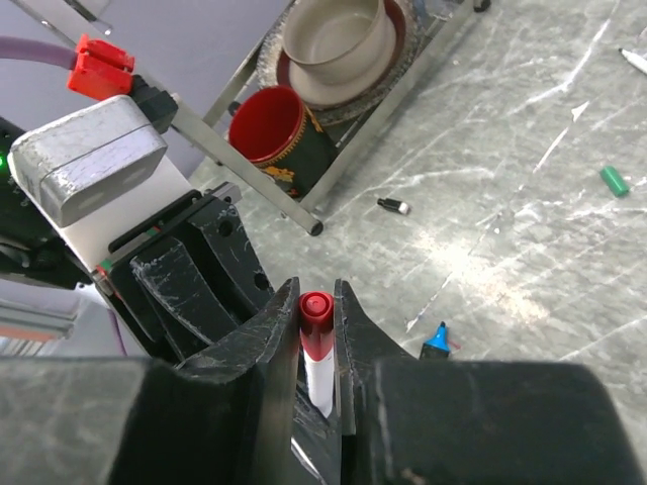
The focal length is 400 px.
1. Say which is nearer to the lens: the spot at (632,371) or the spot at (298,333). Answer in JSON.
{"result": "spot at (298,333)"}
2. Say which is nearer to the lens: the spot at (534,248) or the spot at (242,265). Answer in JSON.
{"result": "spot at (242,265)"}
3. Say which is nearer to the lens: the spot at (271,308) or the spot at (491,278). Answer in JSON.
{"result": "spot at (271,308)"}
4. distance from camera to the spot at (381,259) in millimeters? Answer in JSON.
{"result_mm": 482}
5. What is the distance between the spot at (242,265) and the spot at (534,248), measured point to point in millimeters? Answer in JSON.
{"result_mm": 328}
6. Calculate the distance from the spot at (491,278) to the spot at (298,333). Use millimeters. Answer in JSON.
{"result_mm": 335}
